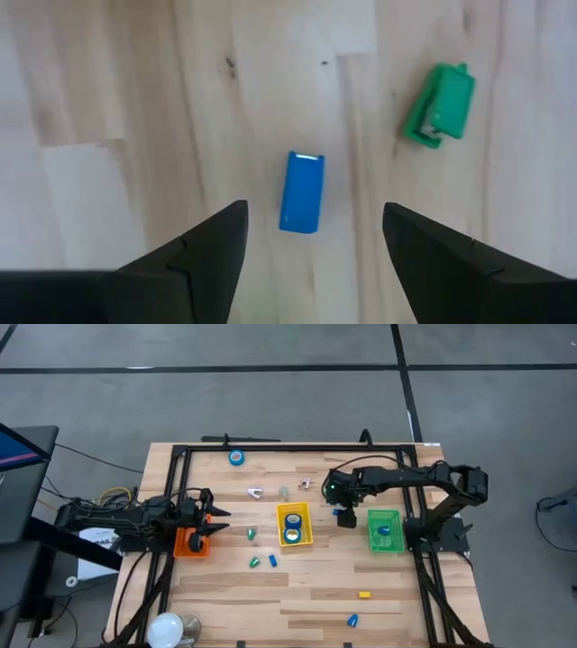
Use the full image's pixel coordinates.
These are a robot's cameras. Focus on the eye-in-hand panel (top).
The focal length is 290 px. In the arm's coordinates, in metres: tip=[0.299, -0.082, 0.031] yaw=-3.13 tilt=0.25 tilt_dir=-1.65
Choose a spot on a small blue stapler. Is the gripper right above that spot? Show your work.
Small blue stapler: pixel (302, 191)
Going straight down, the gripper lands at: (310, 198)
Offset right in the image ≈ -0.003 m
Offset up in the image ≈ 0.004 m
Image right, in the arm's axes = (cos(yaw), sin(yaw)) = (cos(-3.13), sin(-3.13)) = (-1.000, -0.012)
Image up, in the arm's axes = (-sin(yaw), cos(yaw)) = (0.012, -1.000)
Move = offset right × image right + offset up × image up = -0.003 × (-1.000, -0.012) + 0.004 × (0.012, -1.000) = (0.003, -0.004) m
Goal = tip + move = (0.299, -0.082) + (0.003, -0.004) = (0.302, -0.086) m
Length of the move = √(0.003² + (-0.004)²) = 0.005 m
Lined up (within 0.02 m)? 0.005 < 0.02, so yes
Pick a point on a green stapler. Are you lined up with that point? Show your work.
Green stapler: pixel (440, 106)
Going straight down, the gripper lands at: (310, 198)
Offset right in the image ≈ 0.055 m
Offset up in the image ≈ 0.041 m
Image right, in the arm's axes = (cos(yaw), sin(yaw)) = (cos(-3.13), sin(-3.13)) = (-1.000, -0.012)
Image up, in the arm's axes = (-sin(yaw), cos(yaw)) = (0.012, -1.000)
Move = offset right × image right + offset up × image up = 0.055 × (-1.000, -0.012) + 0.041 × (0.012, -1.000) = (-0.055, -0.042) m
Goal = tip + move = (0.299, -0.082) + (-0.055, -0.042) = (0.244, -0.124) m
Length of the move = √((-0.055)² + (-0.042)²) = 0.069 m
Lined up (within 0.02 m)? 0.069 ≥ 0.02, so no
